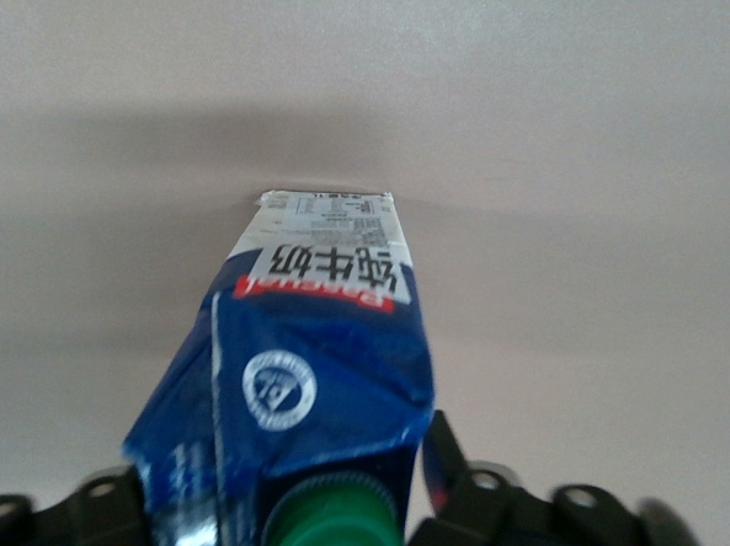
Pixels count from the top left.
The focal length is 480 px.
Prompt: how far the milk at pixel [313, 351] from gripper fingers
[mm]
Response: 60 mm

